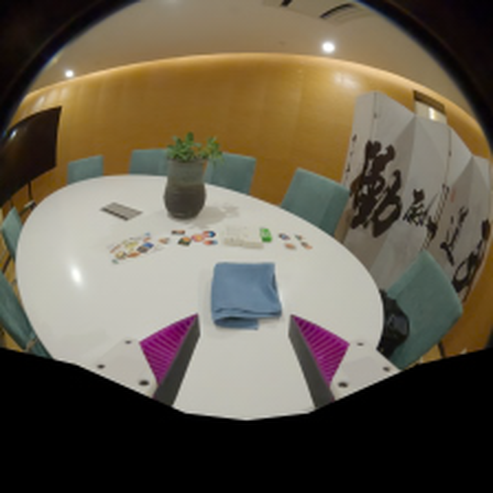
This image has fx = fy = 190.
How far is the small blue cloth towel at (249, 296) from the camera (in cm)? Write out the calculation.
Real size: about 17.5 cm
Opposite edges: (212, 296), (278, 296)
Apparent size = 278 - 212 = 66 px
Distance from the camera = focal length * real size / apparent size = 190 * 17.5 / 66 = 50.4 cm
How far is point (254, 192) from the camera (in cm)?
300.7
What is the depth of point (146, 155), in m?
1.669
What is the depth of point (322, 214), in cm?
133.4
